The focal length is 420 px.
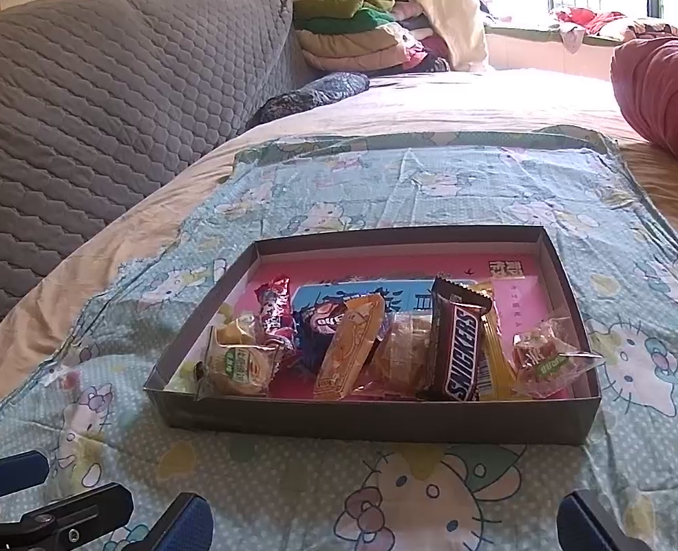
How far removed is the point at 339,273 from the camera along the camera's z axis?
1.373 ft

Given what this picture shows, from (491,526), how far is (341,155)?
678mm

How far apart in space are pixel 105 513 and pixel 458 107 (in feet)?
3.547

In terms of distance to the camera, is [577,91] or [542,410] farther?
[577,91]

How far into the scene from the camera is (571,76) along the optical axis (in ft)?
4.463

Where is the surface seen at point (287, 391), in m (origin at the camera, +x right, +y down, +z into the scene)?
(-0.037, 0.080, 0.289)

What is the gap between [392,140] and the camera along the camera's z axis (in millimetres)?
754

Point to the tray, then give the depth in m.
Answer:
(372, 419), 0.231 m

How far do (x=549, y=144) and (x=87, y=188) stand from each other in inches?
34.04

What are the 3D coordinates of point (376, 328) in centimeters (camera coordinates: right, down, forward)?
(2.4, 3.4, 27.0)

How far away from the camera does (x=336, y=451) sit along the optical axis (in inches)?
9.44

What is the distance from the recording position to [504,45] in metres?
2.380

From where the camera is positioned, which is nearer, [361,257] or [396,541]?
[396,541]

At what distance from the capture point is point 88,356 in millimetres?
402

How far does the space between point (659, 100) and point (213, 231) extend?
79.6 centimetres

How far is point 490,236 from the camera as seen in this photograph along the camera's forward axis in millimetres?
392

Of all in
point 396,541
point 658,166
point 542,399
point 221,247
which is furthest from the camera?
point 658,166

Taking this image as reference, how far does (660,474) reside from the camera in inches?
6.55
